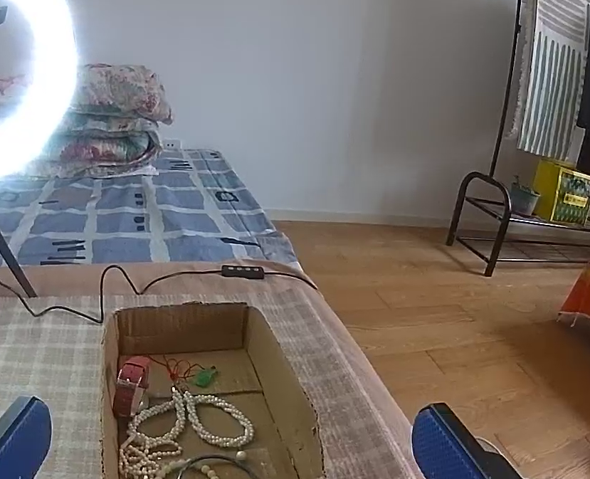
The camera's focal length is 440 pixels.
(1) Which one is more in the foreground, the point at (472, 236) or the point at (263, 55)?
Solution: point at (263, 55)
(2) Which one is more in the foreground, the point at (475, 218) or the point at (299, 146)?
Solution: point at (299, 146)
(3) Which one is more in the foreground, the point at (361, 99) or the point at (492, 146)?
Solution: point at (361, 99)
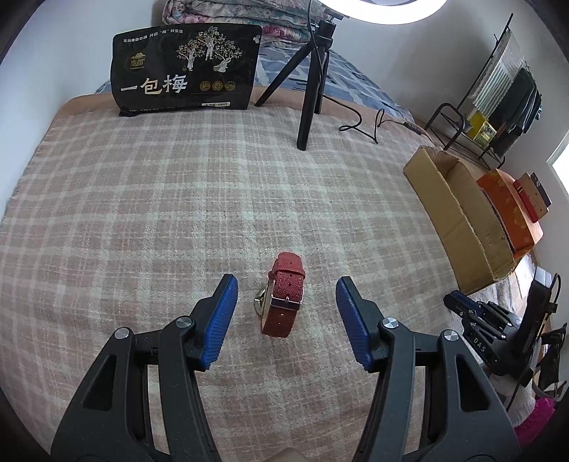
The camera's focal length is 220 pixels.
(4) Which one is more in the foreground, the point at (402, 164) or the point at (159, 315)?
Solution: point at (159, 315)
(5) Which one is more in the foreground, the point at (171, 131) or the point at (424, 92)?
Solution: point at (171, 131)
(6) Which one is more in the foreground, the point at (423, 172) or the point at (349, 298)?
Solution: point at (349, 298)
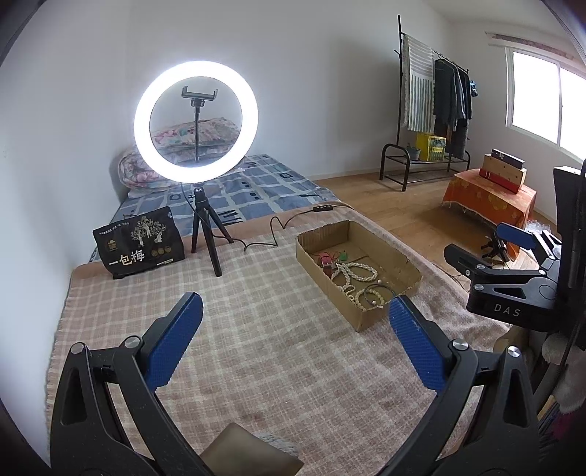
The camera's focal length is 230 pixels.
(7) Which one is more in the foreground, the point at (452, 169) or the point at (325, 314)?
Solution: point at (325, 314)
(8) Which one is more in the foreground, the point at (225, 405) or the point at (328, 105)?
Solution: point at (225, 405)
(9) Which one is more in the foreground, the point at (136, 233) or the point at (413, 153)?
Solution: point at (136, 233)
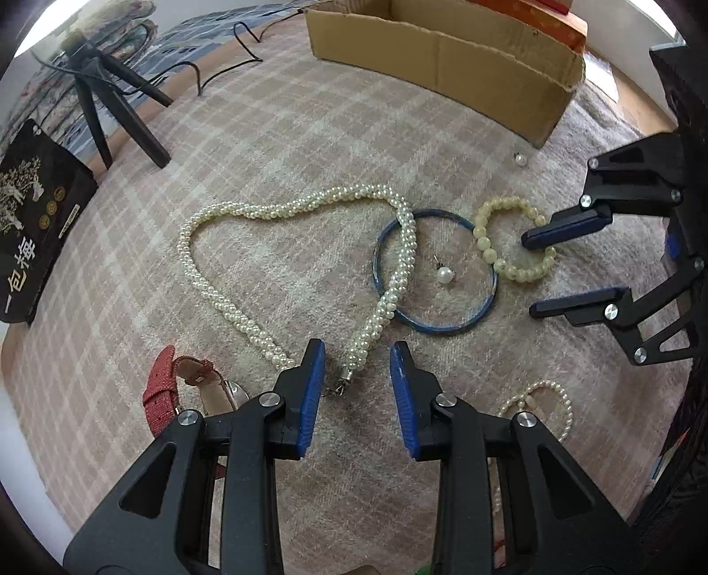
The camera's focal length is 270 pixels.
(10) Which one is more in the foreground, the point at (211, 88) or the point at (209, 175)?
Solution: point at (209, 175)
(11) Which one is more in the foreground, the point at (252, 133) or the point at (560, 351)?
Solution: point at (560, 351)
(12) Which one is more in the foreground, the point at (453, 91) or the point at (370, 485)?
Solution: point at (370, 485)
